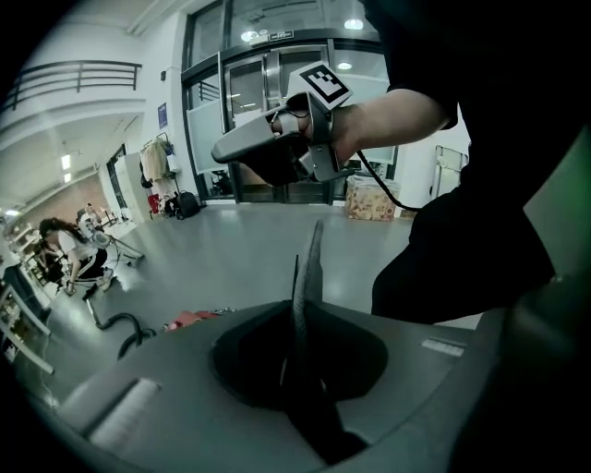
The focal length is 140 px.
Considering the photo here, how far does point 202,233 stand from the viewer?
1.565 metres

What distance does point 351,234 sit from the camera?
4.712 ft

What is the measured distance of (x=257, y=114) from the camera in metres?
1.635

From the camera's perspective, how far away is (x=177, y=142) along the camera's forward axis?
1778mm

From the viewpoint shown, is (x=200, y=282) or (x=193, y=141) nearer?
(x=200, y=282)

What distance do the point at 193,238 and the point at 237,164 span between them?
4.664 ft

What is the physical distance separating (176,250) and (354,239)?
6.285 feet

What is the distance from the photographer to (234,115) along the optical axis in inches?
65.89

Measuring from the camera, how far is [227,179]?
7.748ft

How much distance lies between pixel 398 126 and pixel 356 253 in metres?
1.162

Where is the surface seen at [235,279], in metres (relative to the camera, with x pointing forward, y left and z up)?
(0.965, 0.442, -0.342)

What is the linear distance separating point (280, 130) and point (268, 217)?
1741 mm

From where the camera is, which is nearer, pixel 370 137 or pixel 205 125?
pixel 370 137

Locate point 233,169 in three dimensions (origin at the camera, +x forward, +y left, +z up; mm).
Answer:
(2123, 1050, 1087)

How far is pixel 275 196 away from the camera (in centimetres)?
227.5

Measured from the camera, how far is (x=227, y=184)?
7.925ft

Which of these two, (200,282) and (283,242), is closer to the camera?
(200,282)
